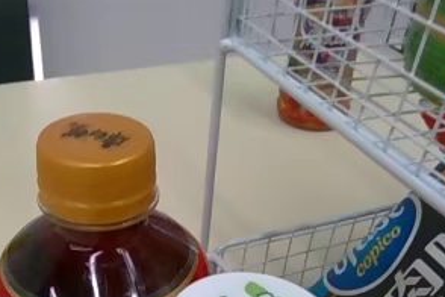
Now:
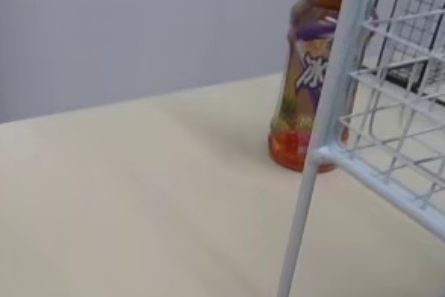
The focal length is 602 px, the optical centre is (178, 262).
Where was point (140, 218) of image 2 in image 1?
hidden
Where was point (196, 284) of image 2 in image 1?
[184, 206]
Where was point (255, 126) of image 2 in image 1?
[268, 94]
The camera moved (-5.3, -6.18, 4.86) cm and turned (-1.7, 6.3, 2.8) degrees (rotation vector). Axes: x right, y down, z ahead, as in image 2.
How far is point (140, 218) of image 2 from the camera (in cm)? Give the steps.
Match in image 1: hidden, so can't triangulate
Depth ≈ 40.7 cm
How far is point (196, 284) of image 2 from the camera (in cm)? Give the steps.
Match in image 1: (184, 206)
Lens distortion: small
Without the rotation = (184, 206) rotated by (1.7, -6.3, -2.8) degrees = (114, 189)
Shift in y = 189 − 284 = -95 px
Pixels from centre = 189 − 262 = -73 px
Depth = (focal length × move down − pixels from centre × move ahead) / shift = (602 × (-6.18) − (-73) × 4.86) / (-95) = (-3720.36 − (-354.78)) / (-95) = -3365.58 / (-95) = 35.4 cm
